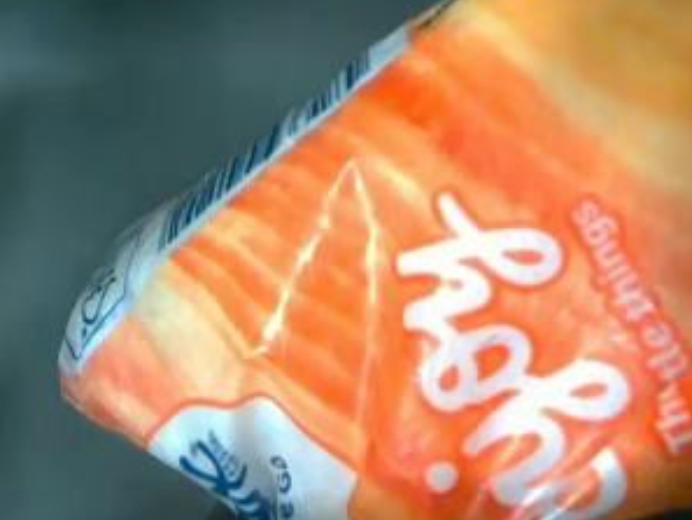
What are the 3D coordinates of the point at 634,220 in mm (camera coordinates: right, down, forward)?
(24, -3, 64)

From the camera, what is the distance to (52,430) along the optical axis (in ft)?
0.355

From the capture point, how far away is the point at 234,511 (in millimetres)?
73

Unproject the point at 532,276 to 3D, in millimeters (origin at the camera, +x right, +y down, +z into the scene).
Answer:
(16, 1, 64)

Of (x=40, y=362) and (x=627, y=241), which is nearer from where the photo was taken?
(x=627, y=241)

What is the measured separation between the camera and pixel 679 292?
0.209 feet

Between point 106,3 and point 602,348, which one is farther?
point 106,3

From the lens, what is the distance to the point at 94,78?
0.104m

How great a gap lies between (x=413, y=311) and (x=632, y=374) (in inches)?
0.74

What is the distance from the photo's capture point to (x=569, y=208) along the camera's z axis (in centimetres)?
6.4

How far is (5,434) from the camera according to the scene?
0.356 feet

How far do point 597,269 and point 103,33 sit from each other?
7.5 centimetres

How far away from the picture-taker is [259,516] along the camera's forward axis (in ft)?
0.236

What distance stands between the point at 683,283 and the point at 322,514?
0.119 feet

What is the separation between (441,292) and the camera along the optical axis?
0.065 meters

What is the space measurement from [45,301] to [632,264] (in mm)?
79

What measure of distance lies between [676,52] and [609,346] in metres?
0.026

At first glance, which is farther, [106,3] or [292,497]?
[106,3]

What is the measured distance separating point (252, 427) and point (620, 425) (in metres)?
0.031

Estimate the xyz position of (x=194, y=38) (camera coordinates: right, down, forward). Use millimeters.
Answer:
(-21, -31, 103)

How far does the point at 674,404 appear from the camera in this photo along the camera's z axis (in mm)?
64
